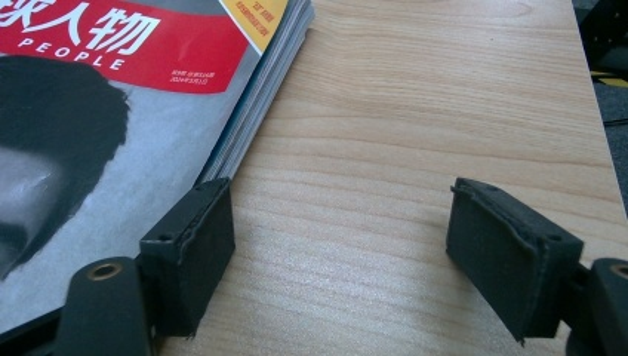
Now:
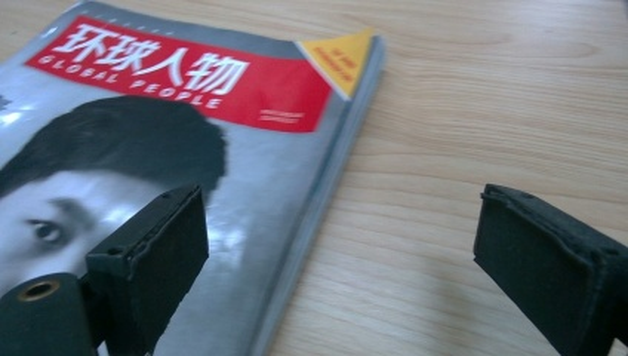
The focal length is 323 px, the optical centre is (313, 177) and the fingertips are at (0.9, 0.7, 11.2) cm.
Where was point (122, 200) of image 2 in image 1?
out of view
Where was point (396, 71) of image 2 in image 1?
[327, 30]
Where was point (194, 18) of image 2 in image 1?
out of view
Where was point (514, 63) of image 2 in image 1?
[451, 21]
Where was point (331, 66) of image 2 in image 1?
[249, 20]
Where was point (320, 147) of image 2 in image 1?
[228, 108]
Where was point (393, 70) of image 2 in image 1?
[324, 29]
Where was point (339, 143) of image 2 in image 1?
[248, 102]
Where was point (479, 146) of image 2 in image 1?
[409, 107]
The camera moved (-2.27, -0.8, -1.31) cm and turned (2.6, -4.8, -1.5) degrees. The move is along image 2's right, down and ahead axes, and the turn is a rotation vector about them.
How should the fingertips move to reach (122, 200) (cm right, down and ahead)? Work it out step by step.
In image 1: out of view, so can't triangulate
Estimated depth ≈ 13.4 cm
Right of the camera = (x − centre x) × depth ÷ focal length = (122 − 313) × 13.4 ÷ 323 = -7.9 cm
Down from the camera = (y − centre y) × depth ÷ focal length = (200 − 177) × 13.4 ÷ 323 = 1.0 cm
Offset = (right, down, depth) − fingertips = (-7.9, 1.0, 13.4) − (0.9, 0.7, 11.2) = (-8.8, 0.3, 2.2) cm
Between the fingers? no
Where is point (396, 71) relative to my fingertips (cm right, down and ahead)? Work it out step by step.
In image 1: (327, 30)
Lens distortion: small
With the camera's turn undone = (327, 30) rotated by (-2.6, 4.8, 1.5) degrees = (357, 47)
Shift in x = 357 − 396 = -39 px
Pixels from centre = 357 − 313 = 44 px
Depth = (focal length × move right − pixels from centre × move ahead) ÷ shift = (323 × (-2.27) − 44 × (-1.31)) ÷ (-39) = (-733.21 − (-57.64)) ÷ (-39) = -675.57 ÷ (-39) = 17.3 cm
Right of the camera = (x − centre x) × depth ÷ focal length = (396 − 313) × 17.3 ÷ 323 = 4.4 cm
Down from the camera = (y − centre y) × depth ÷ focal length = (71 − 177) × 17.3 ÷ 323 = -5.7 cm
Offset = (right, down, depth) − fingertips = (4.4, -5.7, 17.3) − (0.9, 0.7, 11.2) = (3.5, -6.4, 6.1) cm
Between the fingers? no
